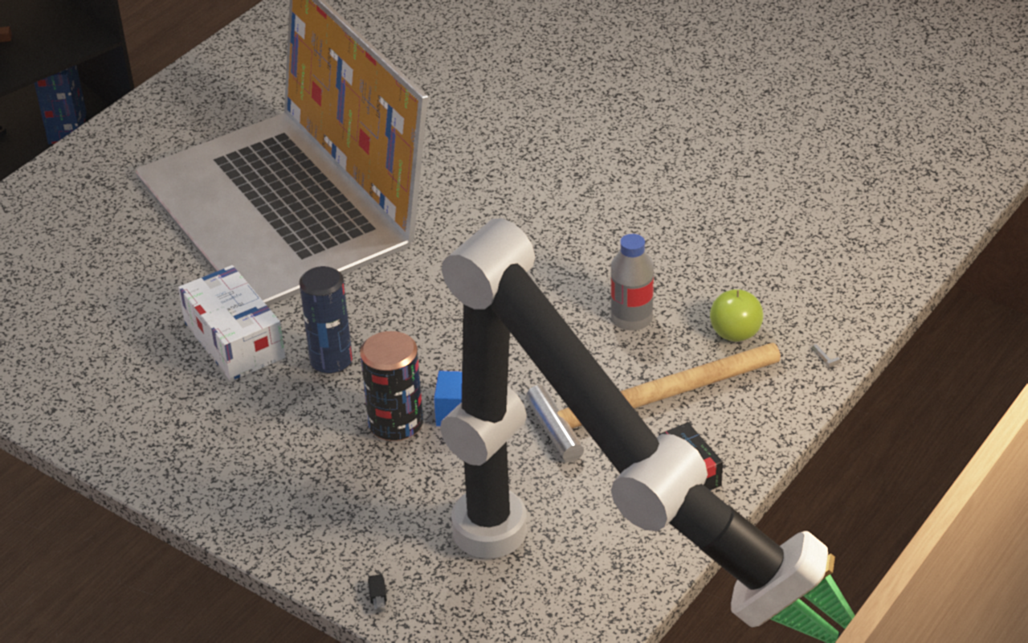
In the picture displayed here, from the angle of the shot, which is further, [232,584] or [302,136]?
[232,584]

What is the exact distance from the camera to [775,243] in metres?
2.562

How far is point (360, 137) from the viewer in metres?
2.614

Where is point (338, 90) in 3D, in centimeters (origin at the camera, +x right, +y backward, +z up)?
(-23.6, -263.4, 31.0)

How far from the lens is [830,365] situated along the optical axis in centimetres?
237.7

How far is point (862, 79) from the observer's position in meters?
2.836

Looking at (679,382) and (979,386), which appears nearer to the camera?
(679,382)

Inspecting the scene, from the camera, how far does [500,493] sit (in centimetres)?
212.7

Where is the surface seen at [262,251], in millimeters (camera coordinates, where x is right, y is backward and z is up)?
(-329, -2562, 91)

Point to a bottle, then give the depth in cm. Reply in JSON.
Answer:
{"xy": [632, 284], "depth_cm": 239.2}

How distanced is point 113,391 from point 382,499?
0.389 metres

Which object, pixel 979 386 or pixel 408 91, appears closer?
pixel 408 91

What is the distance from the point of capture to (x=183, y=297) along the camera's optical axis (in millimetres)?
2435

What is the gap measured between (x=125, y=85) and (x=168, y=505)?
5.637ft

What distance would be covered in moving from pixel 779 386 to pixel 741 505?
203mm

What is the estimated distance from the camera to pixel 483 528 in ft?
7.063

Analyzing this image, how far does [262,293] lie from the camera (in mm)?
2499

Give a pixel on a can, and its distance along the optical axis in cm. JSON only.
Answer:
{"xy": [326, 319], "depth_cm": 233.7}

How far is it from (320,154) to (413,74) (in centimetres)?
24.1
